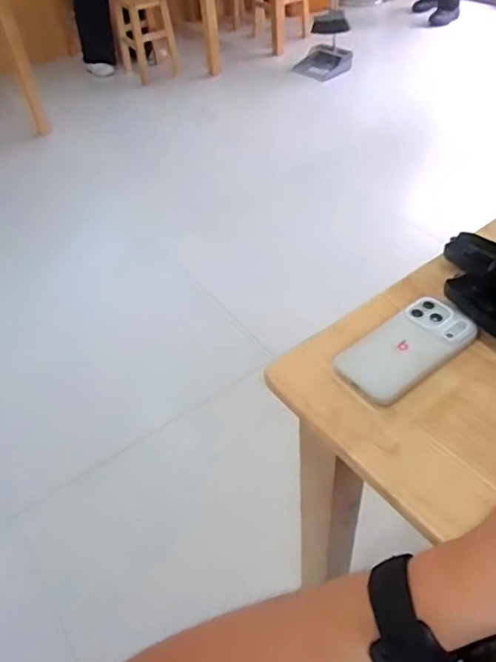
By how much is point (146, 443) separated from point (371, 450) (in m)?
1.001

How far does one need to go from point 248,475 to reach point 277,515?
0.141 metres

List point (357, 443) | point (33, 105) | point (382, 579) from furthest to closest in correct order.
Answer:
point (33, 105), point (357, 443), point (382, 579)

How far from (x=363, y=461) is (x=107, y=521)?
108.9 centimetres

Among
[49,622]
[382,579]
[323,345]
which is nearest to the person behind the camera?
[382,579]

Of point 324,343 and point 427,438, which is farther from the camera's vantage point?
point 324,343

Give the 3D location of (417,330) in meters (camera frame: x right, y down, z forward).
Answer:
(0.183, 0.000, 0.566)

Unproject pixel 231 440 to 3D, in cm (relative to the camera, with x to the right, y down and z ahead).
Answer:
(-4.7, 30.7, 146.6)

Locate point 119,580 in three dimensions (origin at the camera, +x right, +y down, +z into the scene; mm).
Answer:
(-338, 658, 1381)

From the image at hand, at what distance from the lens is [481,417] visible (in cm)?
50.6

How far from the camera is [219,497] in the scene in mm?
1463

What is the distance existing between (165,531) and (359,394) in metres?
1.069

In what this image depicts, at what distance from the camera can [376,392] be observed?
0.520m

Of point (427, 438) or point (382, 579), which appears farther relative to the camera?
point (427, 438)

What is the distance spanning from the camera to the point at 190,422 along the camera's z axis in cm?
141.6

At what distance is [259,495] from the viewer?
1477mm

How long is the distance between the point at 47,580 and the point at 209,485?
1.535 ft

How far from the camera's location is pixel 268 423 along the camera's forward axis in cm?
148.2

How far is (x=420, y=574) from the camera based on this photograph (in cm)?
29.0

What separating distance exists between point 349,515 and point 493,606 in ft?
1.445

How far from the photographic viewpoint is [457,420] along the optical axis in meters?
0.505

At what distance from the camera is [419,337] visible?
0.560 meters
